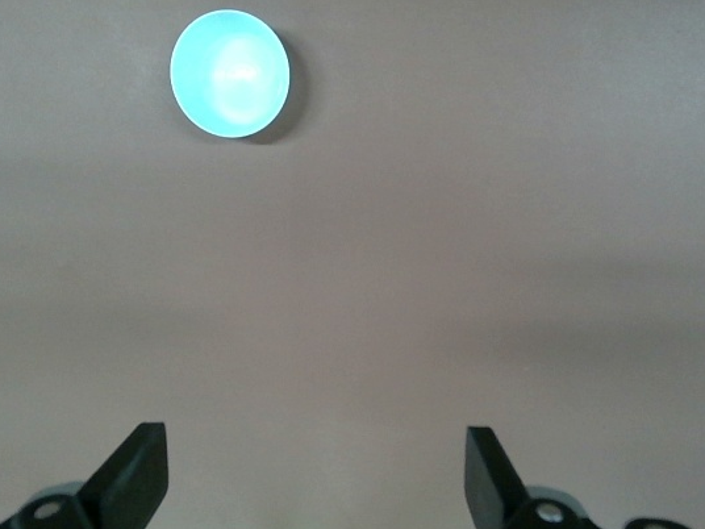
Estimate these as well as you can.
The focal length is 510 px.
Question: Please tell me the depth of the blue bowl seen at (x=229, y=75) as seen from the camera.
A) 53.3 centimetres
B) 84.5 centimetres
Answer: A)

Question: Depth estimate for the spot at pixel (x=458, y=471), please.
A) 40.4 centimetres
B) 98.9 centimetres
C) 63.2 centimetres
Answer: C)

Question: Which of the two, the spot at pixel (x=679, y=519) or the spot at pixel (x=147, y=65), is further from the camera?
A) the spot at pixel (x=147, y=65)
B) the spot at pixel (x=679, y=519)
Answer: B)

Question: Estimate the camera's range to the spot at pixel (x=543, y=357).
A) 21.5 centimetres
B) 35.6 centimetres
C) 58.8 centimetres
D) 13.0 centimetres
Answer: C)

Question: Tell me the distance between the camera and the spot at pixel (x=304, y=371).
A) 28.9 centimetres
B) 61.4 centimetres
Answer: B)

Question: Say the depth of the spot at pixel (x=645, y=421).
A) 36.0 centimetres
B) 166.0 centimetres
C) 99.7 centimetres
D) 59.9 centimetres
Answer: D)

